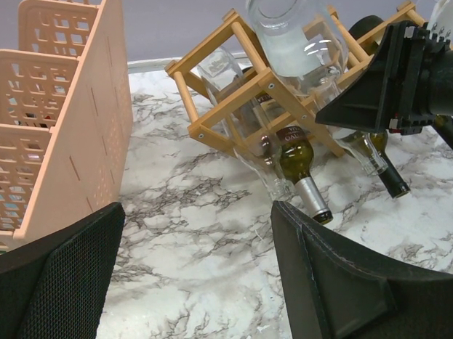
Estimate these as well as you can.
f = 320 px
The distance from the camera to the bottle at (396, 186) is 484 millimeters.
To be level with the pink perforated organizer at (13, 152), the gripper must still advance 93 millimeters.
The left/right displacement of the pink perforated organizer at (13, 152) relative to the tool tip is 153 millimeters left.
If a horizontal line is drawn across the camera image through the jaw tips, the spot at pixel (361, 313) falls below it.
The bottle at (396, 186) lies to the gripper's right.
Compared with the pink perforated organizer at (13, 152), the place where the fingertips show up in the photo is lower.
